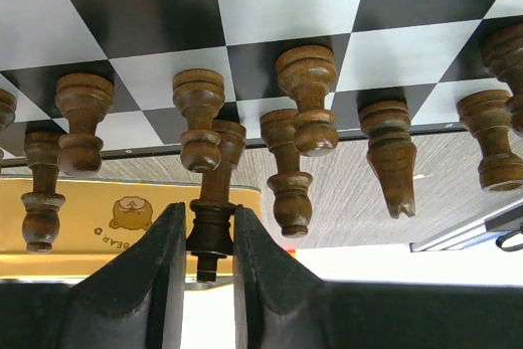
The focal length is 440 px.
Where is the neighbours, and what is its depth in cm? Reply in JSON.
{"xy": [291, 185], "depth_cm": 14.2}
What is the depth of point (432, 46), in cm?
11.6
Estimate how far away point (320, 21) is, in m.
0.10
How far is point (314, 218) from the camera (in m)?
0.41
